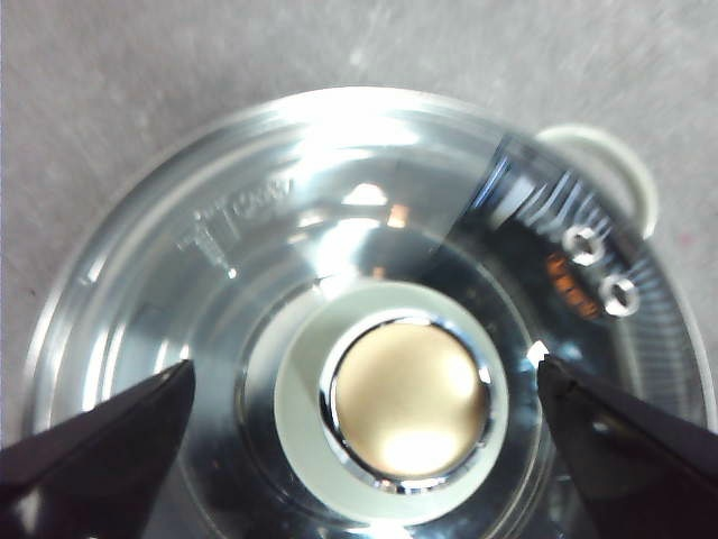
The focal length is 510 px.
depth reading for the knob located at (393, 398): 13.0 centimetres
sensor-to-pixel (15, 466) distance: 8.0 centimetres
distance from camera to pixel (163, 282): 20.6 centimetres
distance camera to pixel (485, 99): 37.9 centimetres
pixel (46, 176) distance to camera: 34.0 centimetres
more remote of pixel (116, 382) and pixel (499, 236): Pixel (499, 236)
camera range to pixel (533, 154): 21.5 centimetres
